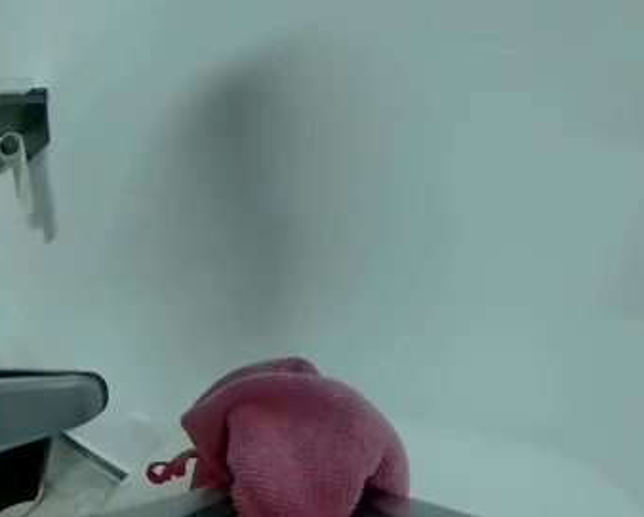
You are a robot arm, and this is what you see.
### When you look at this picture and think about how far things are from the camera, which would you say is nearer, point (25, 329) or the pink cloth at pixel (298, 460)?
The pink cloth at pixel (298, 460) sits closer.

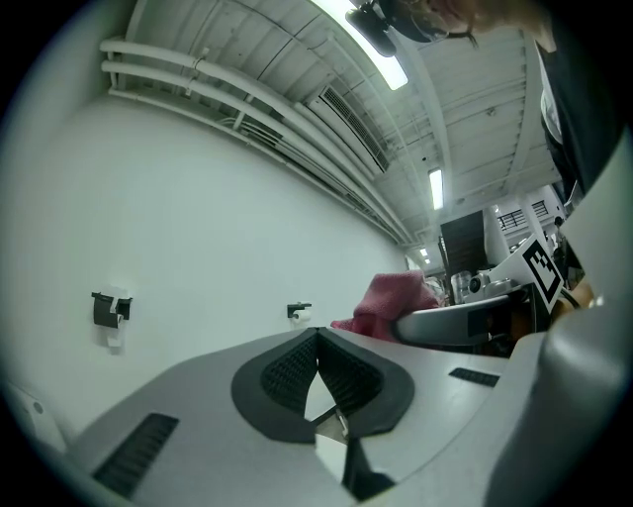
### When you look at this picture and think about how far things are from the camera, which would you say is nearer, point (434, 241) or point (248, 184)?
Point (248, 184) sits closer.

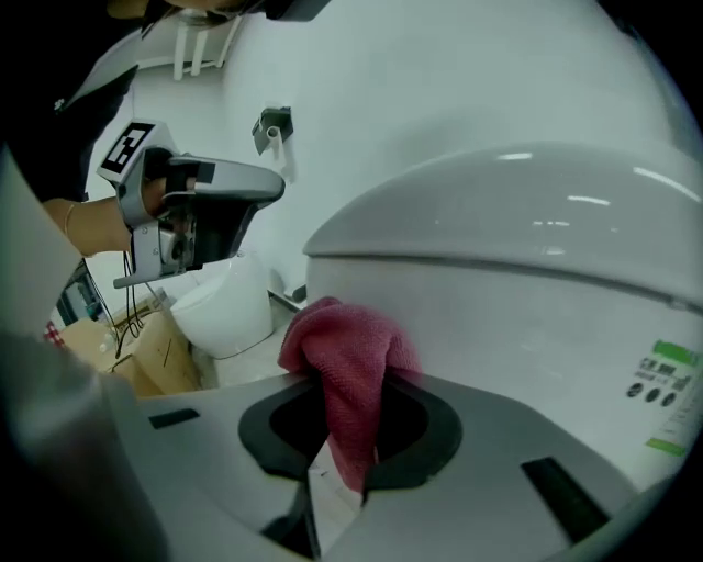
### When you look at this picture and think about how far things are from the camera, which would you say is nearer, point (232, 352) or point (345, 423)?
Point (345, 423) sits closer.

